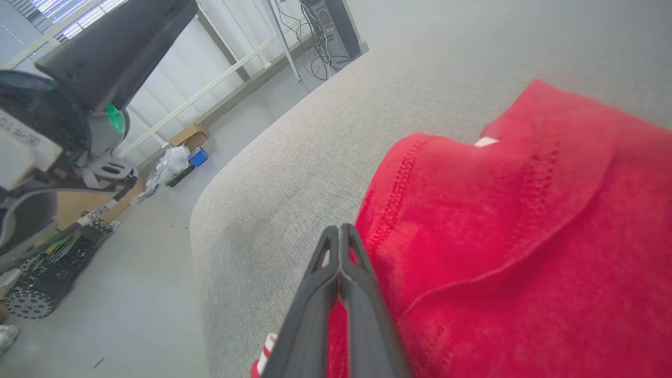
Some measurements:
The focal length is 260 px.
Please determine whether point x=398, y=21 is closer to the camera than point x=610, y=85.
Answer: no
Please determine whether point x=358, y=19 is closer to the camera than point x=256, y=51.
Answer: yes
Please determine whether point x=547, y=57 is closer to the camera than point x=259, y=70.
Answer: yes
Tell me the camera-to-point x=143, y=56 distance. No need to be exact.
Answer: approximately 11 cm
